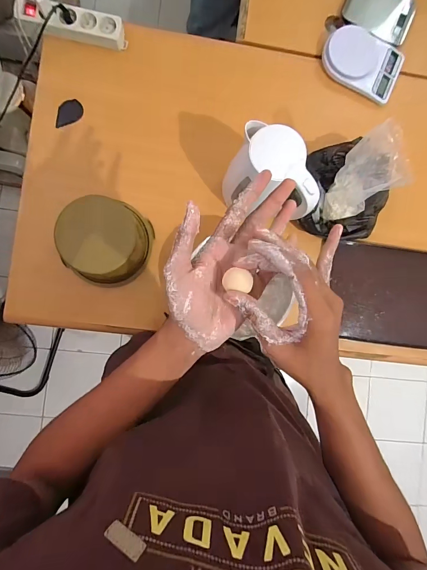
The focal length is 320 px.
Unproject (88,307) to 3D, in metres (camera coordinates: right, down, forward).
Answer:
(-0.286, 0.051, 0.733)

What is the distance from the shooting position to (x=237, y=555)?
199 mm

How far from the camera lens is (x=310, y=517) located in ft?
0.834

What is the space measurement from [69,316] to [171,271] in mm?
517

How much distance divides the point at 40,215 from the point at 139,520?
0.678 meters

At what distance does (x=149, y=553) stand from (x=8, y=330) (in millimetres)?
1294

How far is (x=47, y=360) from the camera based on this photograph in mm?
1405

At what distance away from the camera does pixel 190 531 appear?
0.207 m

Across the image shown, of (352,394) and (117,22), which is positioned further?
(117,22)

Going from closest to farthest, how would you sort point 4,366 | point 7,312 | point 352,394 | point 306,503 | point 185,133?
point 306,503 → point 352,394 → point 7,312 → point 185,133 → point 4,366

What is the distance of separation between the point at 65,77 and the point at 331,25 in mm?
670

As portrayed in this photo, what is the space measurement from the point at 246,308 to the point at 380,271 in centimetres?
71.2

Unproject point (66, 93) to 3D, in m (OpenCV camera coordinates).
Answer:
(-0.338, -0.438, 0.733)

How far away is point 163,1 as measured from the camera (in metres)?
1.519

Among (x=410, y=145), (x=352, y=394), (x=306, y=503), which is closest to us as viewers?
(x=306, y=503)

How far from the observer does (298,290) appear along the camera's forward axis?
0.882ft

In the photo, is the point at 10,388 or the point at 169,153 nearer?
the point at 169,153

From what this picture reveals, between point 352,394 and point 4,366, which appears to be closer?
point 352,394

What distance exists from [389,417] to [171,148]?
1832 mm

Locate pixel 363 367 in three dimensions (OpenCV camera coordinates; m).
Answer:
(0.712, 0.391, 1.522)

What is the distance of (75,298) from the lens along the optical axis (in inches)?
28.60

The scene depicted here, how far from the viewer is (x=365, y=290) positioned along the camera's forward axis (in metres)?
0.868

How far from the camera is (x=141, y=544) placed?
192 mm
